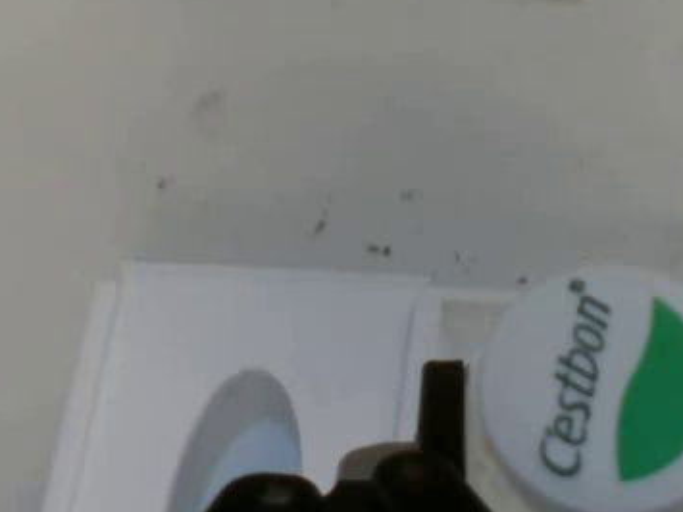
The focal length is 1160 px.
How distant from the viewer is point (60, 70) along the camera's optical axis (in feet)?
1.668

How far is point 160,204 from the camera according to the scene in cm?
47.0

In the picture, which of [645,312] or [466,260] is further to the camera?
[466,260]

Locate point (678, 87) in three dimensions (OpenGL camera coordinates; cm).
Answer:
(12.7, 6.4, -43.4)

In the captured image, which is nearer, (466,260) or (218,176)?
(466,260)

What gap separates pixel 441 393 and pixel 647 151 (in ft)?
0.936

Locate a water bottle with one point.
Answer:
[614, 422]

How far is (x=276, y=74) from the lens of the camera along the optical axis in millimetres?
481

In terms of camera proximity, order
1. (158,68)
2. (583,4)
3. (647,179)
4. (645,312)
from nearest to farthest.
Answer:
1. (645,312)
2. (647,179)
3. (583,4)
4. (158,68)

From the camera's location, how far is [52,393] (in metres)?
0.449

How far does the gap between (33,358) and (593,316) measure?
0.334 m

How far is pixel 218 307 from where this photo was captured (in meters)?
0.356

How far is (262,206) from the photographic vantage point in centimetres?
45.8

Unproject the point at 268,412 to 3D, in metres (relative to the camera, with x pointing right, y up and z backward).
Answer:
(-0.022, -0.048, -0.361)

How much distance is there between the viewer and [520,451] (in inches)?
6.00

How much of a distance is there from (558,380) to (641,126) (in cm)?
29.5

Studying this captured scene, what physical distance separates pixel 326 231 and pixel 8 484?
0.149m

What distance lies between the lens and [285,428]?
35.8cm
